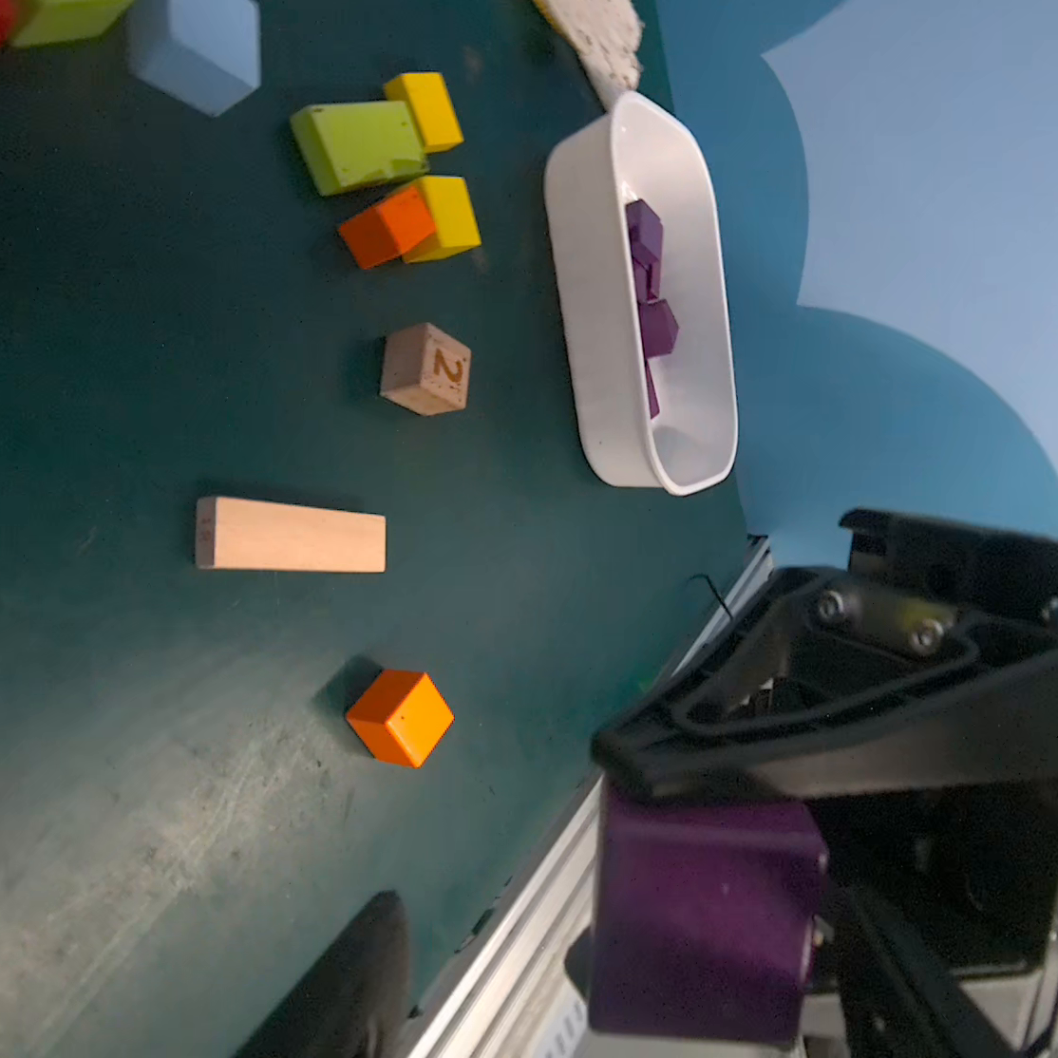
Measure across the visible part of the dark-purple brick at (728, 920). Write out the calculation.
Physical span ≈ 3.2 cm
Edges: (596, 912), (815, 926)
Span in the image = √((815 - 596)² + (926 - 912)²) = 219 px
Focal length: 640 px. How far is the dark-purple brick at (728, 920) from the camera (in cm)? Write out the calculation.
Distance = focal length × physical span / span in the image = 640 × 3.2 / 219 = 9.4 cm
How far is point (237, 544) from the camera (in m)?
0.24
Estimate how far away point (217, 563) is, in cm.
23.2
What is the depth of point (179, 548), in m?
0.23
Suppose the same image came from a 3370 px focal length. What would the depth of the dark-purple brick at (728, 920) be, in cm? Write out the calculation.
Distance = focal length × physical span / span in the image = 3370 × 3.2 / 219 = 49.2 cm
